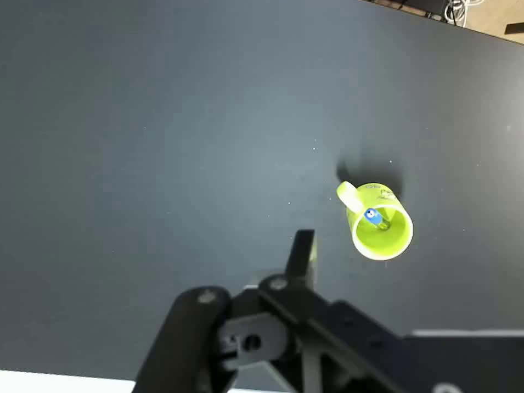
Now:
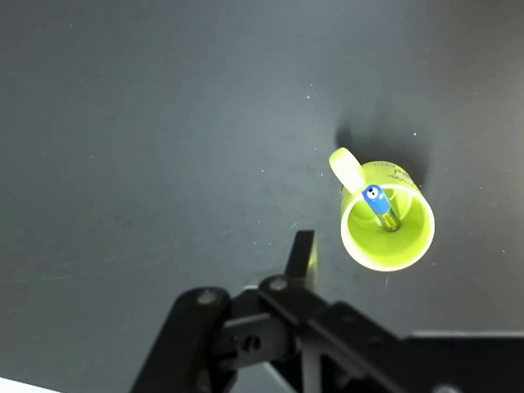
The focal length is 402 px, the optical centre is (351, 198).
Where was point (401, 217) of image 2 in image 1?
[390, 220]
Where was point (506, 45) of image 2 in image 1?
[443, 94]
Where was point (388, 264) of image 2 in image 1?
[384, 254]
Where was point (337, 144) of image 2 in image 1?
[338, 176]
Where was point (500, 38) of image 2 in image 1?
[438, 90]
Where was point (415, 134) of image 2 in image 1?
[390, 161]
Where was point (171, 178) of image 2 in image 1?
[225, 218]
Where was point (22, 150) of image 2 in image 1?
[119, 216]
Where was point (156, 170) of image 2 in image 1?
[214, 214]
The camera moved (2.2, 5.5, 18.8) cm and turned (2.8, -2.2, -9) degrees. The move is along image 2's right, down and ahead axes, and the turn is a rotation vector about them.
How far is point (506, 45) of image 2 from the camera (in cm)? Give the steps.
Same point in image 1: (443, 94)
Lens distortion: small
Corrected for the turn = (443, 94) rotated by (-2.8, 2.2, 9) degrees = (472, 130)
Shift in y = 130 - 45 = 85 px
Pixels from centre = 130 - 198 = -68 px
Depth = (focal length · move down - pixels from centre · move ahead) / shift = (402 · 5.5 - (-68) · 18.8) / 85 = (2211 - (-1278.4)) / 85 = 3489.4 / 85 = 41.1 cm
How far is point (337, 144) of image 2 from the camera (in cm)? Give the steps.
Same point in image 1: (338, 176)
Lens distortion: small
Corrected for the turn = (338, 176) rotated by (-2.8, 2.2, 9) degrees = (355, 195)
Shift in y = 195 - 144 = 51 px
Pixels from centre = 195 - 198 = -3 px
Depth = (focal length · move down - pixels from centre · move ahead) / shift = (402 · 5.5 - (-3) · 18.8) / 51 = (2211 - (-56.4)) / 51 = 2267.4 / 51 = 44.5 cm
